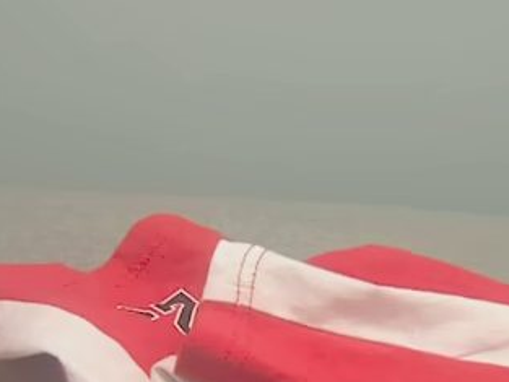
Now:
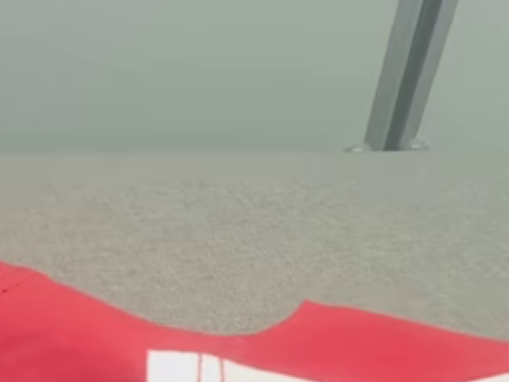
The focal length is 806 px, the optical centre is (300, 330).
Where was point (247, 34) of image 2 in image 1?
out of view
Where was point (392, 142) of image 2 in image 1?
out of view
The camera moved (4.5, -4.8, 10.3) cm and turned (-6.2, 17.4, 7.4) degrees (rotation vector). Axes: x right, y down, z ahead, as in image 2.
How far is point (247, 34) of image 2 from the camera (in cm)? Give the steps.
Same point in image 1: out of view, so can't triangulate
Depth by eye ~ 67.4 cm
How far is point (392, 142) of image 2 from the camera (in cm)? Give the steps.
Same point in image 1: out of view, so can't triangulate
Depth by eye ~ 82.3 cm
